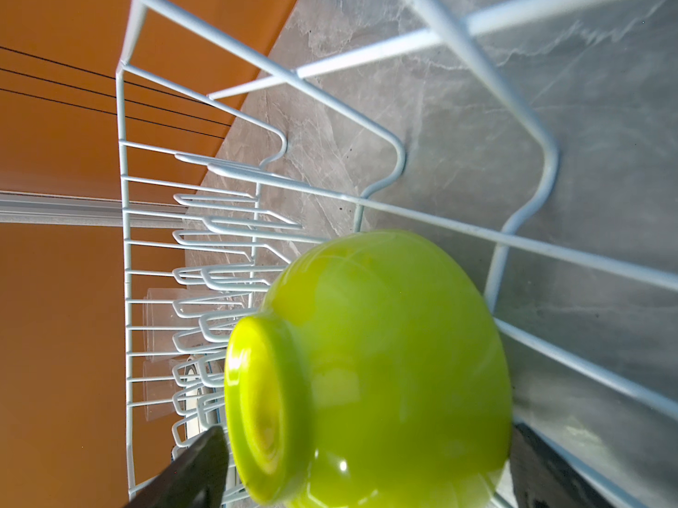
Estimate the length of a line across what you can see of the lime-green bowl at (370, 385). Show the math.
Physical size ≈ 9.1 cm
Edge pixels: (227, 413), (507, 371)
Size in pixels = √((507 - 227)² + (413 - 371)²) = 283 px
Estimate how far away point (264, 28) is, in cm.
32.5
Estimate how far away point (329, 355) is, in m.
0.086
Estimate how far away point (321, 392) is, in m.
0.084
